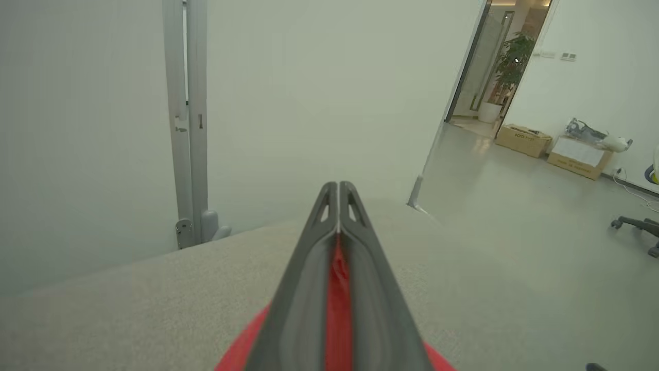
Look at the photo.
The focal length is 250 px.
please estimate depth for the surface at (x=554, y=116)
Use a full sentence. In this image, the depth of the surface at (x=554, y=116) is roughly 2.86 m.
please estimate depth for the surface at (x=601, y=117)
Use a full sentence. In this image, the depth of the surface at (x=601, y=117) is roughly 2.55 m.
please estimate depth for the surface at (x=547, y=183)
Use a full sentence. In this image, the depth of the surface at (x=547, y=183) is roughly 2.32 m.
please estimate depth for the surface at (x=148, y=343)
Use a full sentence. In this image, the depth of the surface at (x=148, y=343) is roughly 0.23 m.
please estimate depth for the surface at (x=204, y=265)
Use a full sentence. In this image, the depth of the surface at (x=204, y=265) is roughly 0.32 m.
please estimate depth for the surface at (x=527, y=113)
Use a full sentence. In this image, the depth of the surface at (x=527, y=113) is roughly 3.07 m.
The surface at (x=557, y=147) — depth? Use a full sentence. The z-distance from the camera to the surface at (x=557, y=147) is 2.79 m.
